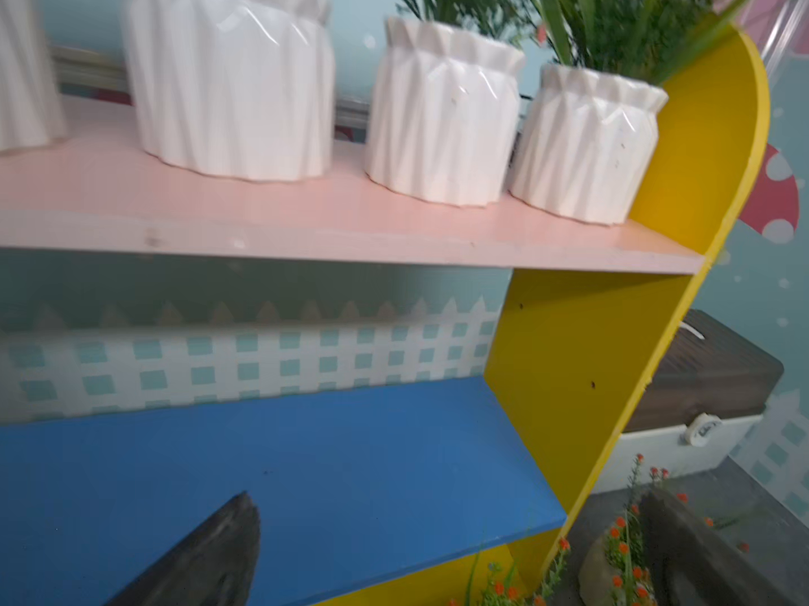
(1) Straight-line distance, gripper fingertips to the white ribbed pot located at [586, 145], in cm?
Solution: 21.3
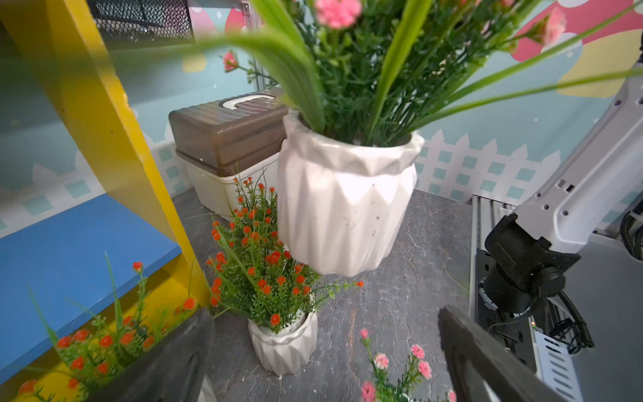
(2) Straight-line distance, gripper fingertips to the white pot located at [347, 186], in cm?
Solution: 5.5
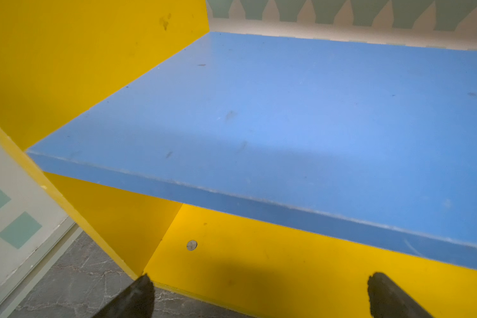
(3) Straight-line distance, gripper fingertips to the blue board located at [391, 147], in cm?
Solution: 8.4
